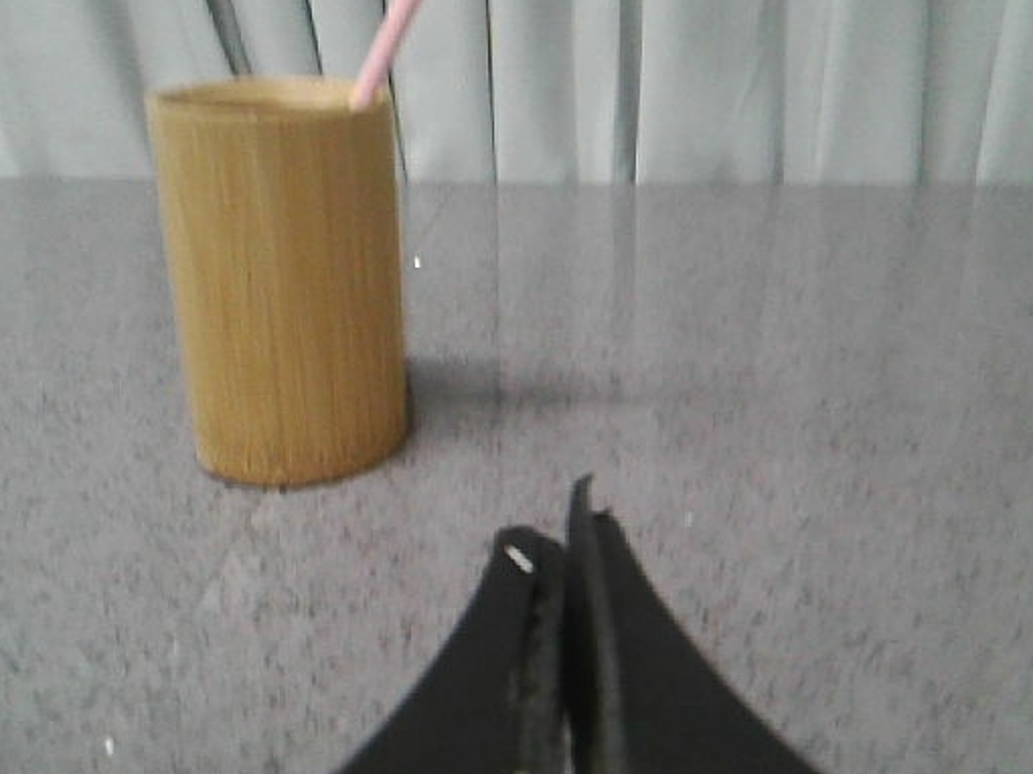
I'm curious how wide the bamboo cylinder is. (Unit: cm) 8
Give me the longest visible dimension of the bamboo cylinder. (Unit: cm) 15
